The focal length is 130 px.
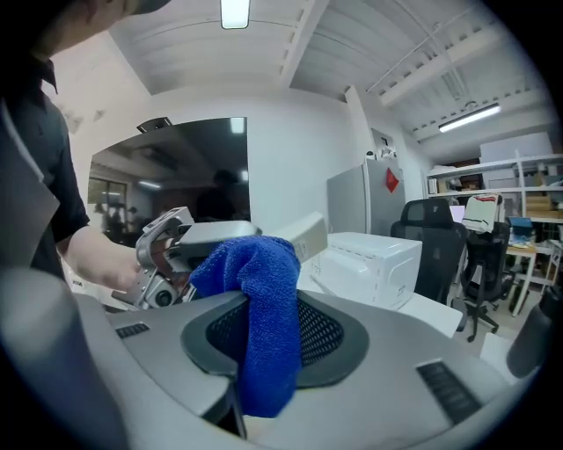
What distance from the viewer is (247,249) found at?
0.103 metres

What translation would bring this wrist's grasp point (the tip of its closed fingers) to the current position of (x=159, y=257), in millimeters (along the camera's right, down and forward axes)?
(-124, -14, 10)

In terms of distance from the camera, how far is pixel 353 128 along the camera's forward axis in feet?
4.607

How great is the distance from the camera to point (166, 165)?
54.4 cm

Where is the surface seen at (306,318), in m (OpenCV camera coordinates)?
(0.020, 0.068, 0.082)

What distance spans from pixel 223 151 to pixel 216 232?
0.661 m

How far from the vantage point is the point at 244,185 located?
64.7cm

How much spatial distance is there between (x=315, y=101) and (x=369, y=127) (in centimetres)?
73.4

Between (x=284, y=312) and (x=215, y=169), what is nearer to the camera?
(x=284, y=312)

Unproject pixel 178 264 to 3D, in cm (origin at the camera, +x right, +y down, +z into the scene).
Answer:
(-11.3, 4.7, 12.6)

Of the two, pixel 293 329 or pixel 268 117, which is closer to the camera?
pixel 293 329

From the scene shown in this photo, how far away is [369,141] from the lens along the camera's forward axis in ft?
4.062

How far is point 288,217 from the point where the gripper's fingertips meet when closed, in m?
1.155

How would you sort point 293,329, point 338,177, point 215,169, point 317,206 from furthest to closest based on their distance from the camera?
point 317,206, point 338,177, point 215,169, point 293,329

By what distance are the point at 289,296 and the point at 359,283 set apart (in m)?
0.403

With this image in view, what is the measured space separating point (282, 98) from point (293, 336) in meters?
1.866

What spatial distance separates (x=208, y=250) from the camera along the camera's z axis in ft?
0.383

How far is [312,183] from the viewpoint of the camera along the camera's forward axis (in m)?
1.303

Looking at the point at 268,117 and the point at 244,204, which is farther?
the point at 268,117

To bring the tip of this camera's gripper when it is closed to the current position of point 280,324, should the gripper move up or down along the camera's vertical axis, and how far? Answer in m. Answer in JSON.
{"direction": "down", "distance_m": 0.021}

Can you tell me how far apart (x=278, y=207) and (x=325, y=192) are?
54.8cm

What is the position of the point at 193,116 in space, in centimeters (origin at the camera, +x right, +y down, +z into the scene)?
(-84.1, -106.6, 98.5)

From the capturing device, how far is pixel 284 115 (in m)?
1.204

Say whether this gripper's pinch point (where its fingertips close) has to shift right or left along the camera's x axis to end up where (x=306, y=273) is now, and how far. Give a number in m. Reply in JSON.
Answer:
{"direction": "right", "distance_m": 0.192}

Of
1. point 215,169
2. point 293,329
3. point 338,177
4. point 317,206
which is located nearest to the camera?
point 293,329

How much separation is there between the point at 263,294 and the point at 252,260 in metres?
0.027

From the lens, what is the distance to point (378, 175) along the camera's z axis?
0.819m
